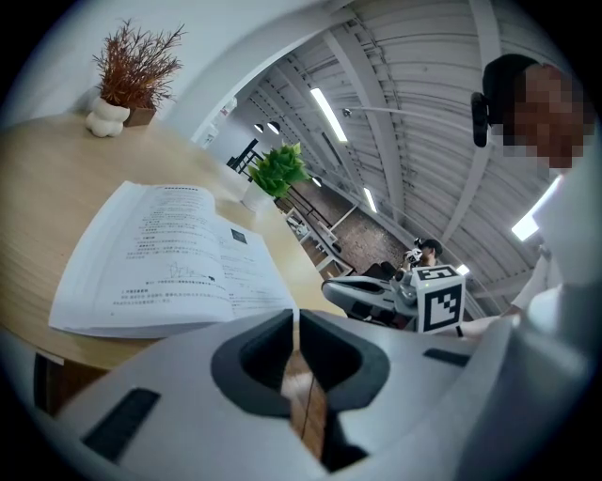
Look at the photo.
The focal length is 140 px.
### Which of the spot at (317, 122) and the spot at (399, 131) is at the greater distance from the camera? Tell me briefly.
Probably the spot at (317, 122).

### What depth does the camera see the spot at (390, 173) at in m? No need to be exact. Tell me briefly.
Roughly 2.5m from the viewpoint.

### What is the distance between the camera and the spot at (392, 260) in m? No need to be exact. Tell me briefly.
Approximately 3.7m.

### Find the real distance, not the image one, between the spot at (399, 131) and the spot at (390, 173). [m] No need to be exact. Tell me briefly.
Approximately 0.9m.

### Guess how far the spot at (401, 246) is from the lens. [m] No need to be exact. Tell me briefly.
Maybe 3.7m.

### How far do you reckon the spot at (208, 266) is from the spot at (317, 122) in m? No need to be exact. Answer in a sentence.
The distance is about 4.4m.

